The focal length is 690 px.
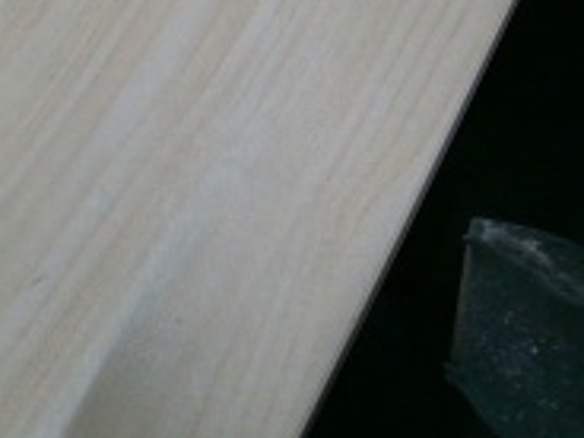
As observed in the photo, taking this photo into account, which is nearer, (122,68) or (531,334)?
(531,334)

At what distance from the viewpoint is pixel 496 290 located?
0.09 m

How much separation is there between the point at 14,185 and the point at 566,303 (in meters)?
0.11

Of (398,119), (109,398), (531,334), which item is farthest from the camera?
(398,119)

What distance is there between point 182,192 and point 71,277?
0.03 metres

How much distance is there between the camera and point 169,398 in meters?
0.12

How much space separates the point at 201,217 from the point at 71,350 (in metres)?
0.04

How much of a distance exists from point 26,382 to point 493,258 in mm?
85

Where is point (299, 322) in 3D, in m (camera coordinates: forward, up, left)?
(0.129, -0.019, -0.001)

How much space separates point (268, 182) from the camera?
0.458ft

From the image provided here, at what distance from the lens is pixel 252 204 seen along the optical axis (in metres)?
0.14

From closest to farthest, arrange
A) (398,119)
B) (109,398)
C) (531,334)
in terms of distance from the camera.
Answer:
(531,334), (109,398), (398,119)

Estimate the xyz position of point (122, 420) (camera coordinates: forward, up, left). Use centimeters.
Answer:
(12.2, -3.7, 3.1)

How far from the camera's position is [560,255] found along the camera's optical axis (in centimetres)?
8.9

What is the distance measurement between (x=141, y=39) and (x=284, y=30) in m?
0.03

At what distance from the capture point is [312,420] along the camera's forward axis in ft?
0.41

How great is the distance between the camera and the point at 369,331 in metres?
0.14

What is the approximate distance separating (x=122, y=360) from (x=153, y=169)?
0.04m

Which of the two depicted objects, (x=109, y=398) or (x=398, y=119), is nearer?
(x=109, y=398)

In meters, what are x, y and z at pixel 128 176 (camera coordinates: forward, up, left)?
(0.141, 0.009, 0.034)

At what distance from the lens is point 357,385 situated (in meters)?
0.13

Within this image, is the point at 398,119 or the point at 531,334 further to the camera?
the point at 398,119

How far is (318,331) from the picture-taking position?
12.8cm
